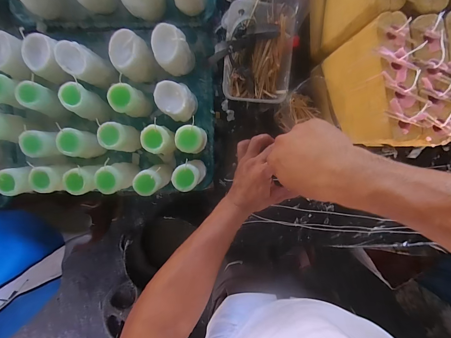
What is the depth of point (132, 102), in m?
0.468
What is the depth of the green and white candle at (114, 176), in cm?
51.4
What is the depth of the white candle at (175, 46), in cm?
48.8
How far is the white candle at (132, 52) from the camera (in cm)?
48.4
